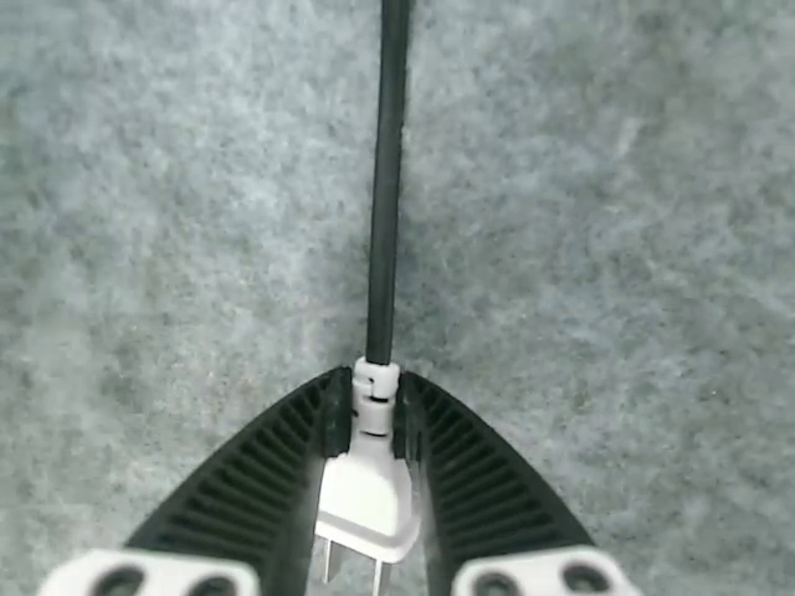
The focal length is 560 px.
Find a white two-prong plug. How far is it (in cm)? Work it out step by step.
Location: (368, 512)
Edges: (363, 555), (390, 364)
Size in the image = √((390 − 363)² + (555 − 364)²) = 193 px
True size ≈ 4.4 cm
Distance = focal length × true size / size in the image = 560 × 4.4 / 193 = 12.8 cm
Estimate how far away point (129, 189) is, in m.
0.123
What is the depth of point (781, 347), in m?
0.126
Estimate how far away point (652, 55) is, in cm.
11.3
